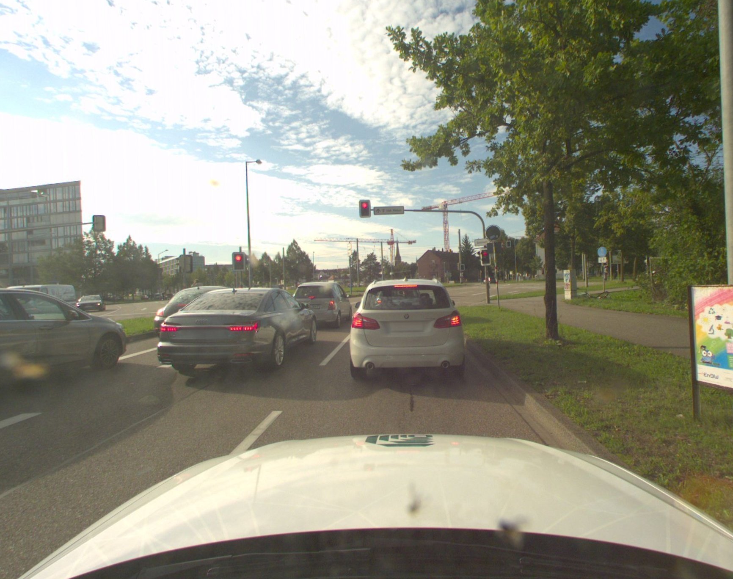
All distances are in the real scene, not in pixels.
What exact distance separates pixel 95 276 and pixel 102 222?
5914 cm

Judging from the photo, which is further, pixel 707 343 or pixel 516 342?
pixel 516 342

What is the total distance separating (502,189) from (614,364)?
5382 mm

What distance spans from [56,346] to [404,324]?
18.0 feet

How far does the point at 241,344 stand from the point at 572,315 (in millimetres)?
10829

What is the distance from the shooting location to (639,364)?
232 inches

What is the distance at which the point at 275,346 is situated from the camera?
24.0 feet

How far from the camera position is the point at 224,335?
668 centimetres

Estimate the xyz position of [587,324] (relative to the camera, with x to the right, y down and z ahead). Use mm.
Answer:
(5908, 912, 10534)

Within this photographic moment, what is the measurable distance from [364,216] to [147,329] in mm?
13245

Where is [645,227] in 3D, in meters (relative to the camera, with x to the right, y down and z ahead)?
(7.55, -1.64, 10.53)

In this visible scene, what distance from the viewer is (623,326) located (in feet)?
31.7

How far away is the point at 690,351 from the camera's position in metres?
3.54

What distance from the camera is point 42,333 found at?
6716mm

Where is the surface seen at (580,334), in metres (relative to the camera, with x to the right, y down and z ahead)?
(4.81, 0.98, 8.86)

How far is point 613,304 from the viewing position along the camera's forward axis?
14.9 m

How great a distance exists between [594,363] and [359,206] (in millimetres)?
18640

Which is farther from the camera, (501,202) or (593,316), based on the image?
(593,316)

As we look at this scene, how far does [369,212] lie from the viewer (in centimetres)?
2325

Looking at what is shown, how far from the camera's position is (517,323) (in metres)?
11.5

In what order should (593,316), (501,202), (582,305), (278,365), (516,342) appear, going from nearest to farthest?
(278,365) < (516,342) < (501,202) < (593,316) < (582,305)

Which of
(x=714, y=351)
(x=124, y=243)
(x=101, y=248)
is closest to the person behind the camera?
(x=714, y=351)

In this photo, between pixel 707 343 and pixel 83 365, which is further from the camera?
pixel 83 365
